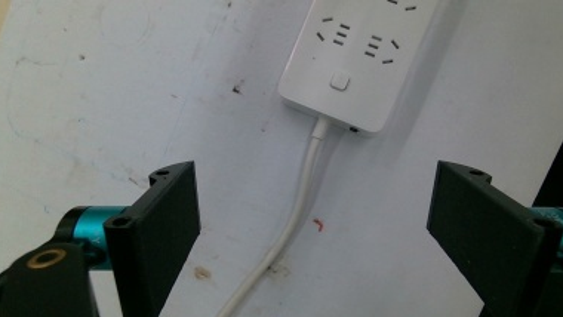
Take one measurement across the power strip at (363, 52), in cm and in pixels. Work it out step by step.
Real size ≈ 8.6 cm
Endpoints: (302, 27), (407, 71)
Size in pixels = √((407 − 302)² + (71 − 27)²) = 114 px
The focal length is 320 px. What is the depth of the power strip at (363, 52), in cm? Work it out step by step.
Distance = focal length × real size / size in pixels = 320 × 8.6 / 114 = 24.1 cm
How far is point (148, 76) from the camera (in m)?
0.292
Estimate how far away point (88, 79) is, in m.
0.301
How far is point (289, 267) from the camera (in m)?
0.276
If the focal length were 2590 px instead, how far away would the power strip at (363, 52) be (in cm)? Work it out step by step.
Distance = focal length × real size / size in pixels = 2590 × 8.6 / 114 = 195.4 cm
